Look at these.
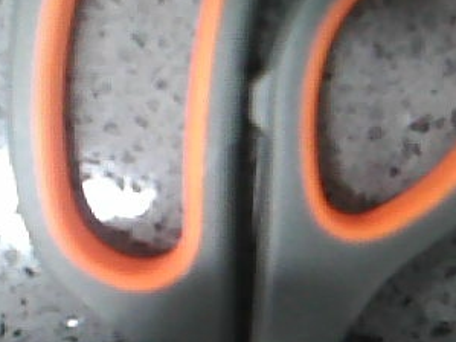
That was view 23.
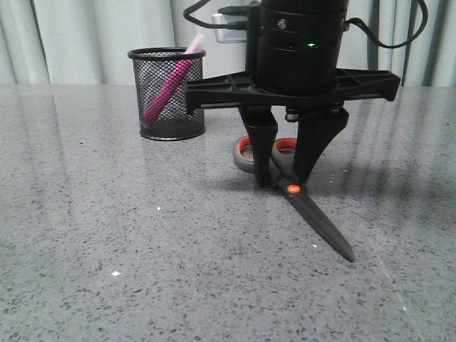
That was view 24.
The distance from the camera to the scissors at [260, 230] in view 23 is 0.109 m.
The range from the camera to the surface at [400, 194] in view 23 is 0.110 m.
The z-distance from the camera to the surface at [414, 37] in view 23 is 0.110 m.
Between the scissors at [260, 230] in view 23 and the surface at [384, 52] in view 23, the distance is 0.032 m.
